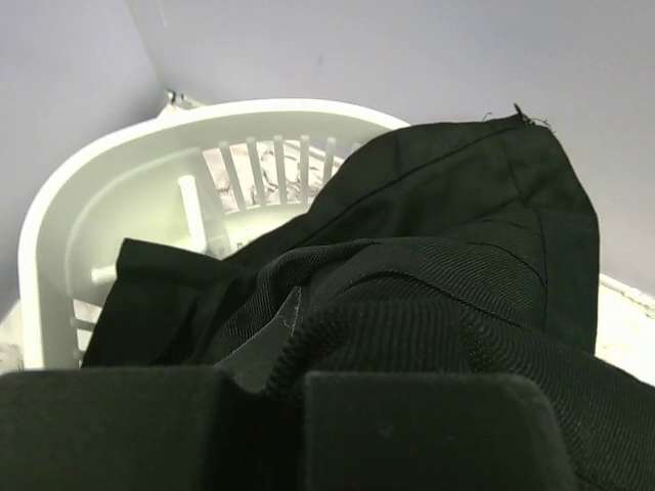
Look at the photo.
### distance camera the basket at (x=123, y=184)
About 31.0 cm from the camera.

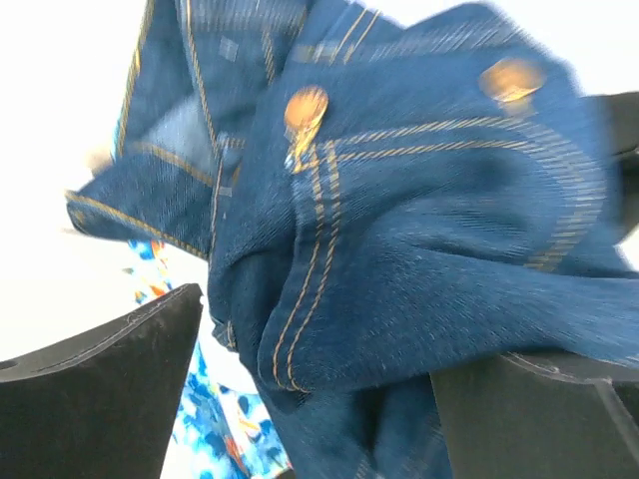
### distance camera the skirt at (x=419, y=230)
About 10.3 cm from the camera.

